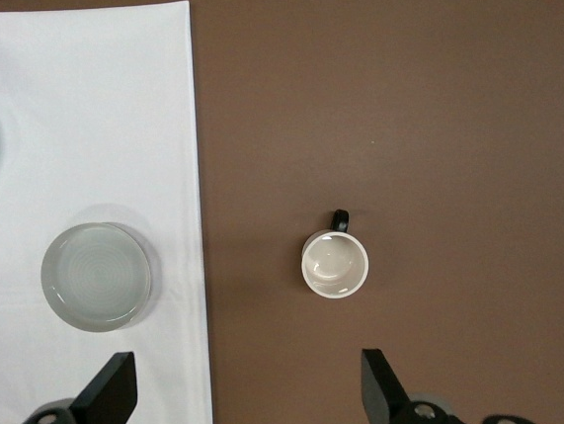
In camera coordinates, the surface at (52,323) has a depth of 646 millimeters.
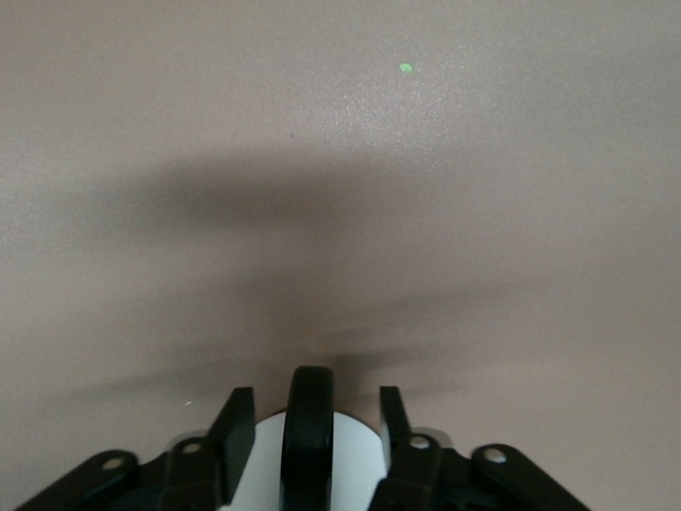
In camera coordinates, the surface at (56,42) has a depth of 162 millimeters.
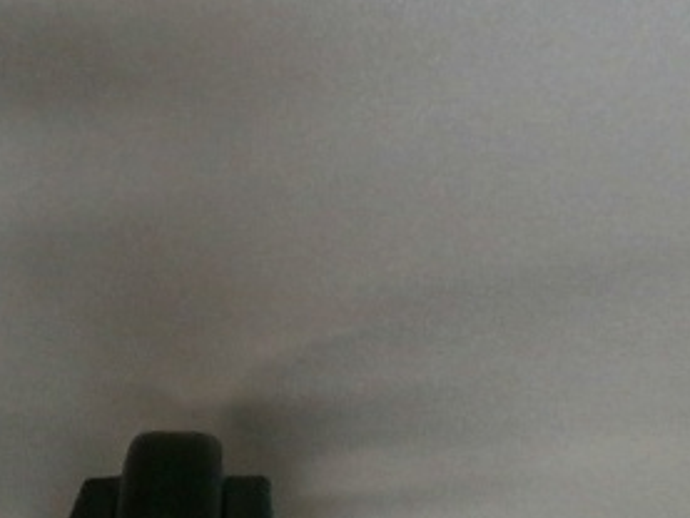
In camera coordinates, the surface at (359,324) has a depth of 198 millimeters.
